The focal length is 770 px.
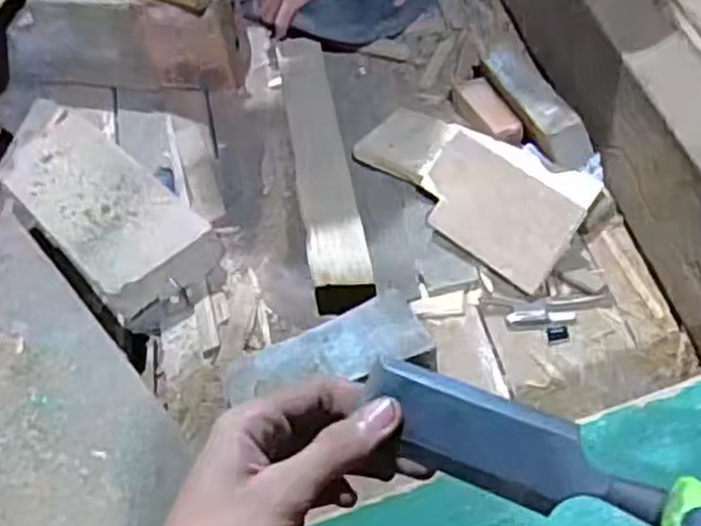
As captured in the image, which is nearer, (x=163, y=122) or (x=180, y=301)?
(x=180, y=301)

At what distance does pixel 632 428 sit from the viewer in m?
0.40

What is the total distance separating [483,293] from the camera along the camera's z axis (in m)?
0.67

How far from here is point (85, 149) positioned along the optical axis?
2.555ft

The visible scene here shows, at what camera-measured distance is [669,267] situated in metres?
0.63

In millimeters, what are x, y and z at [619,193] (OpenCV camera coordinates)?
(242, -62, 695)

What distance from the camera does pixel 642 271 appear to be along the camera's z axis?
664 mm

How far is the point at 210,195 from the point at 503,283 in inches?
12.20

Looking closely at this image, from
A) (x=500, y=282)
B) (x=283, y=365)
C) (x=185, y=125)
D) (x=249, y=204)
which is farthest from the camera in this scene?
(x=185, y=125)

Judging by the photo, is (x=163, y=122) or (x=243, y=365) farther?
(x=163, y=122)

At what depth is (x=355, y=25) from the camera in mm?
864

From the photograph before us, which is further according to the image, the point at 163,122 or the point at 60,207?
the point at 163,122

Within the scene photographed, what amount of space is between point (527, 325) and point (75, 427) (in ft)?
1.18

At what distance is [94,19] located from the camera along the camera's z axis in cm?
83.8

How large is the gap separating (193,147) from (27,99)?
0.849 feet

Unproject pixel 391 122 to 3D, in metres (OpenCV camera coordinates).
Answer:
(0.042, -0.141, 0.778)

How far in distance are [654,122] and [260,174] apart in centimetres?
38.6

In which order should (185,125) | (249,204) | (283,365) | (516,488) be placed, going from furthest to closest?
(185,125)
(249,204)
(283,365)
(516,488)

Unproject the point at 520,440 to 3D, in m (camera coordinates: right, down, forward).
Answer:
(0.067, 0.070, 0.303)

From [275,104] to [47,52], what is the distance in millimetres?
279

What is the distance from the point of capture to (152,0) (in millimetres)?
818

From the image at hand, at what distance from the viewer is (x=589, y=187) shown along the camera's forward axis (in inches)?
27.82

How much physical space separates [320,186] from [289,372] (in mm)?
210
